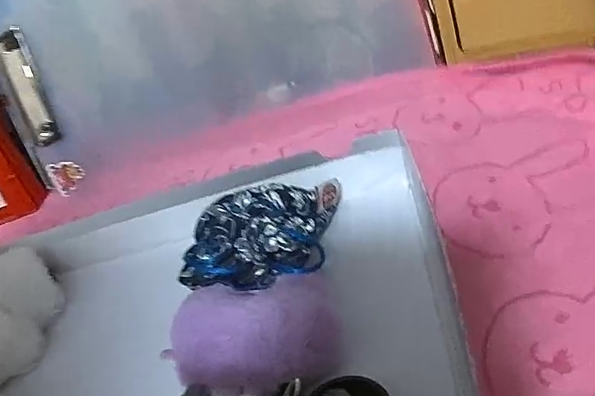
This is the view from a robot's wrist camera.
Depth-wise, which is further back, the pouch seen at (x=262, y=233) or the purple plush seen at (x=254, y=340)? I think the pouch.
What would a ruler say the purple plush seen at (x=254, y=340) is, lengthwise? It's about 2.7 inches long.
